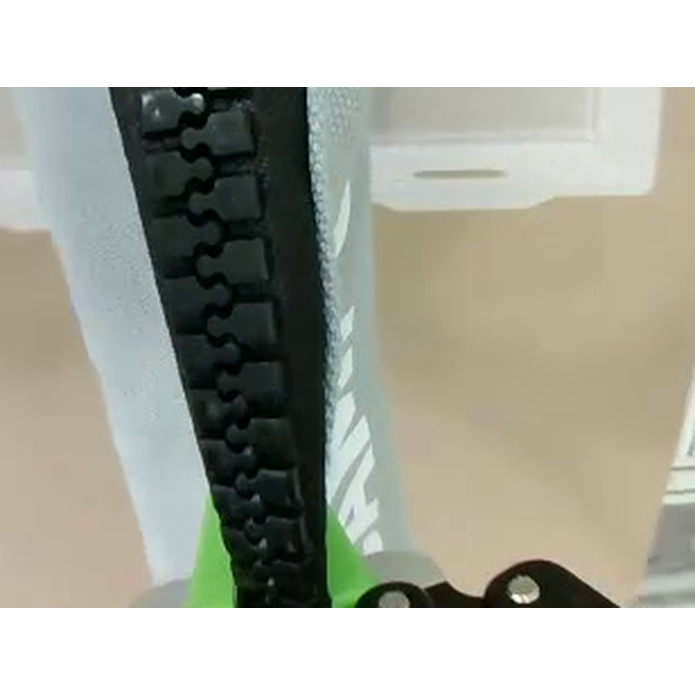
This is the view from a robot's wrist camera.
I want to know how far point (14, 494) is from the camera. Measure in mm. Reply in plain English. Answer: Close to 573mm.
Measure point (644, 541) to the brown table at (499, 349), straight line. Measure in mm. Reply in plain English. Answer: 240mm or so.
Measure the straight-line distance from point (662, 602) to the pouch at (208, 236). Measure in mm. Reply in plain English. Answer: Straight line: 1849mm.
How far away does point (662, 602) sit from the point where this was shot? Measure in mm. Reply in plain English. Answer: Looks like 1692mm.
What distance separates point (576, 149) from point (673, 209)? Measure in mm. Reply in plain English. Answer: I get 126mm.
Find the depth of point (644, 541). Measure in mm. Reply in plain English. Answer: Around 652mm.
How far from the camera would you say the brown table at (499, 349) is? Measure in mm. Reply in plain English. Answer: I'd estimate 555mm.
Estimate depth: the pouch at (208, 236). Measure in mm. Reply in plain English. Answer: Looks like 96mm.
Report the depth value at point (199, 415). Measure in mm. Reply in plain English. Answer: It's roughly 107mm from the lens.
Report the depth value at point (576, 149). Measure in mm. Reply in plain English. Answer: About 437mm.
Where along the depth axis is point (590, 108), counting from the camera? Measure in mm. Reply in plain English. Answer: The camera is 452mm from point (590, 108).
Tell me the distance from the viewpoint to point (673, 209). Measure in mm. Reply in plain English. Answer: Roughly 520mm.
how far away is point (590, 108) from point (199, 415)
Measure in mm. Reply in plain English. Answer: roughly 409mm
